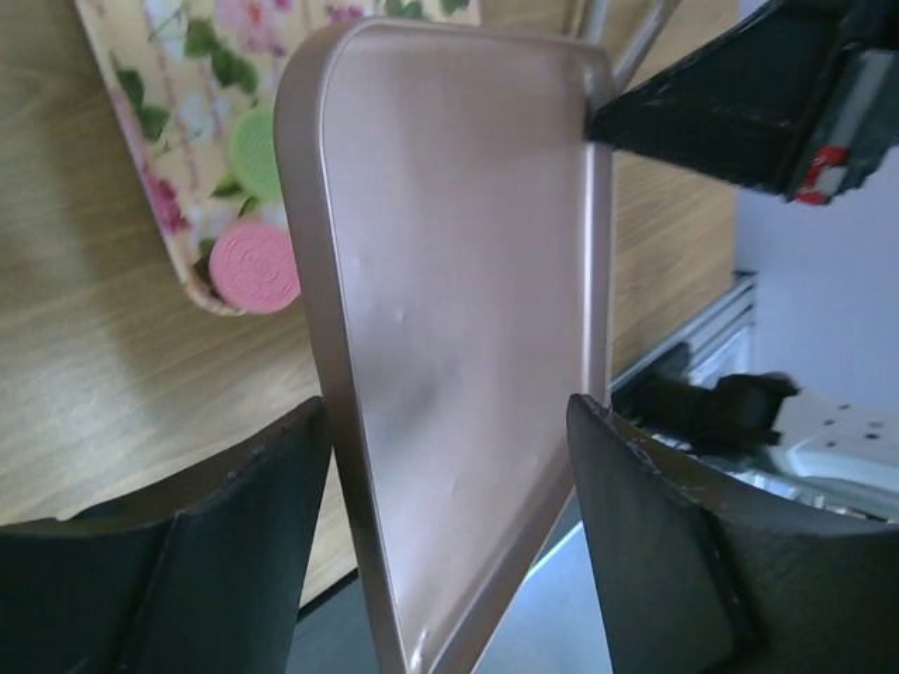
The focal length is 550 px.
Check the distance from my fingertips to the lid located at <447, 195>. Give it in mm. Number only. 61
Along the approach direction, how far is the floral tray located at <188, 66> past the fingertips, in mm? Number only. 169
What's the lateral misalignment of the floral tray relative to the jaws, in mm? left: 116
